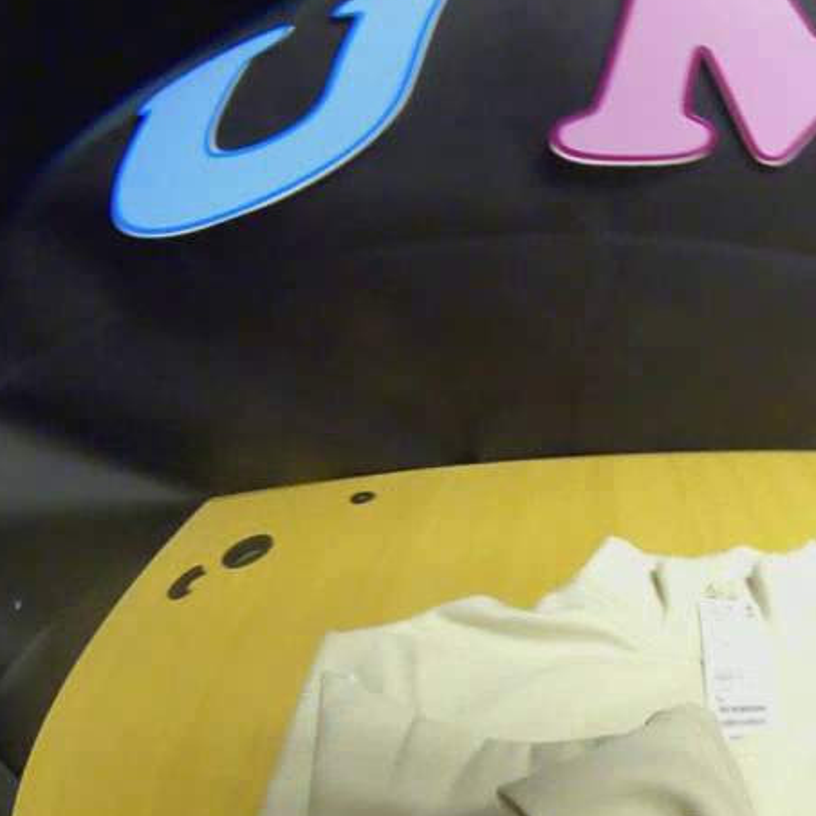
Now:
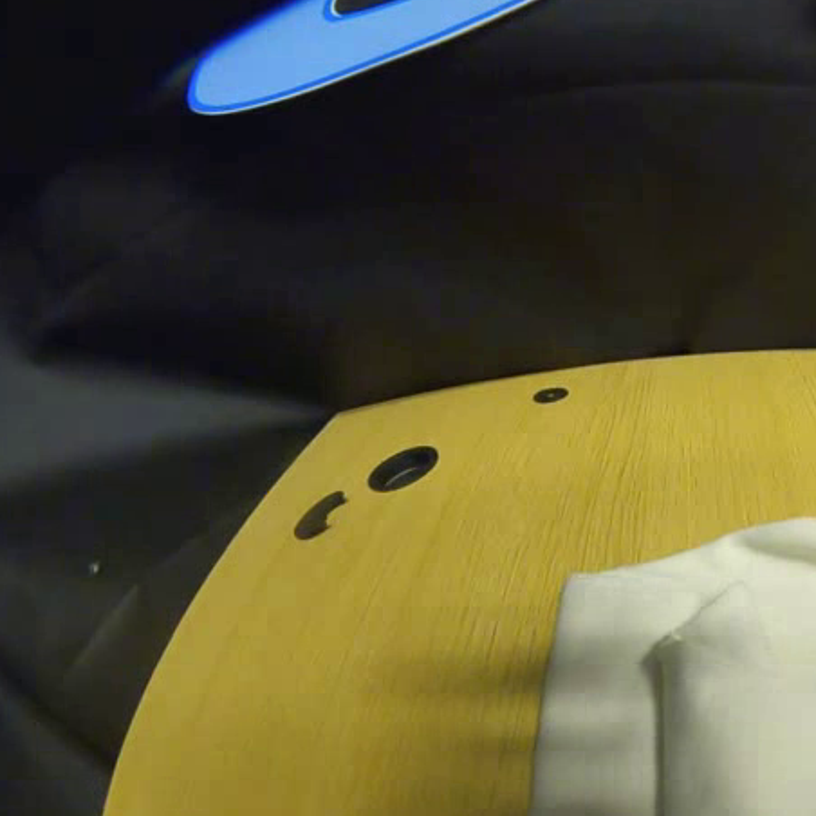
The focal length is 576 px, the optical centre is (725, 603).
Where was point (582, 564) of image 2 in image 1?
[340, 627]
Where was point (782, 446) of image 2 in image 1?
[505, 542]
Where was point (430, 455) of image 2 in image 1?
[268, 542]
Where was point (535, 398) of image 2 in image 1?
[351, 499]
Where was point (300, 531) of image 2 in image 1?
[170, 594]
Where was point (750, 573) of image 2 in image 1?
[440, 634]
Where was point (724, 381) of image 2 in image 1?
[488, 488]
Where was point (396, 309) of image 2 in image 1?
[255, 419]
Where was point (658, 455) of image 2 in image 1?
[416, 549]
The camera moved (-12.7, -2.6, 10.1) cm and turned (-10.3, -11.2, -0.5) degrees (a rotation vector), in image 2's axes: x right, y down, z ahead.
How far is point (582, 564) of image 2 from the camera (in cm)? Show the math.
Same point in image 1: (340, 627)
Lens distortion: too large to triangulate
Estimated depth ≈ 29.0 cm
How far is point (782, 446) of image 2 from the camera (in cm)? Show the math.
Same point in image 1: (505, 542)
Lens distortion: too large to triangulate
Estimated depth ≈ 35.6 cm
